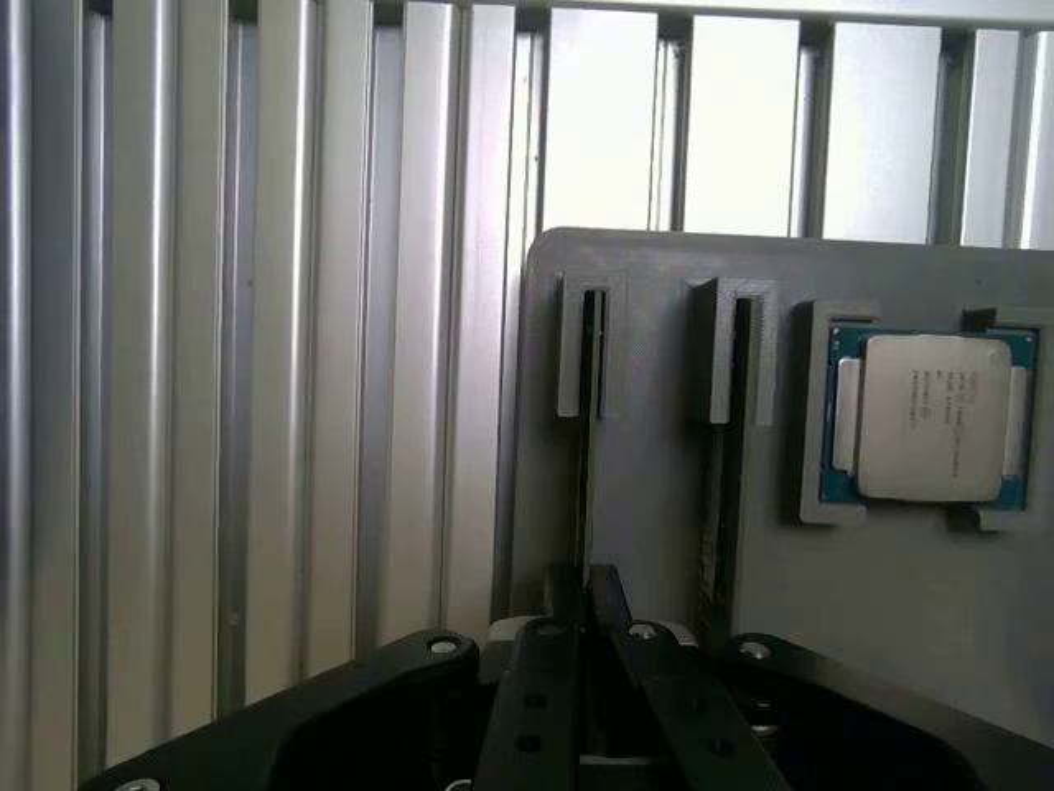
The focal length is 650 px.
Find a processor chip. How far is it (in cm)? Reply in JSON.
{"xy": [934, 399], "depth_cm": 16.1}
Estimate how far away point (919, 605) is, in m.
0.18
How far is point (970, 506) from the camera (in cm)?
16.7
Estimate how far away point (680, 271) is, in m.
0.17
